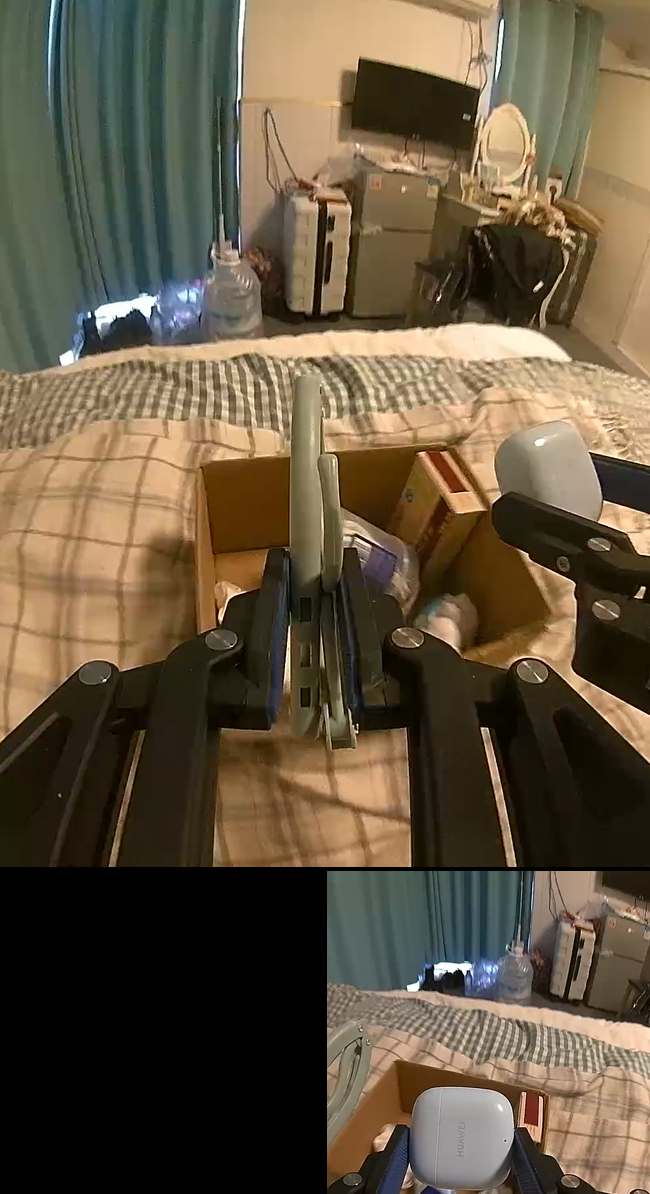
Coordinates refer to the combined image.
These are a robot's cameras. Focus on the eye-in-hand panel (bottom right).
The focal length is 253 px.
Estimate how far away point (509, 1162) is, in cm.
10.7
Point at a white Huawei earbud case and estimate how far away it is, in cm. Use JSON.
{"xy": [461, 1135], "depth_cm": 10.7}
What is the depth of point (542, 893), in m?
1.663
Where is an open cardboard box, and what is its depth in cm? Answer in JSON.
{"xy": [363, 1119], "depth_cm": 29.1}
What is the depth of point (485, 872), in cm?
167.3
